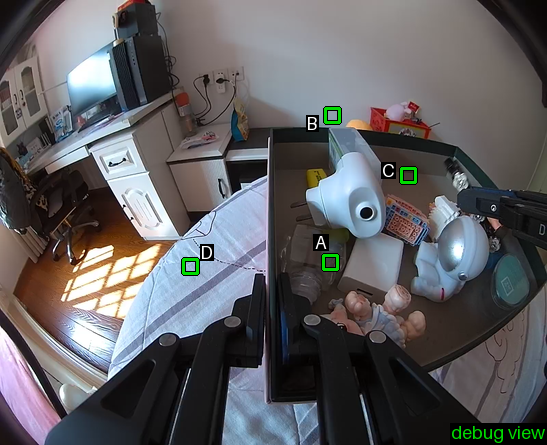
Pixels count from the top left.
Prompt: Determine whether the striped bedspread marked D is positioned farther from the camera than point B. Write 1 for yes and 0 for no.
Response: 0

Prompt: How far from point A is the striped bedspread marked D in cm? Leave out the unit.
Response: 11.1

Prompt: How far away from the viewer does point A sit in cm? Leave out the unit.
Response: 13.6

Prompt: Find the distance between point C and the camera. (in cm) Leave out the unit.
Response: 23.7

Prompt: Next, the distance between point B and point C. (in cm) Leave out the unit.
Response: 103.9

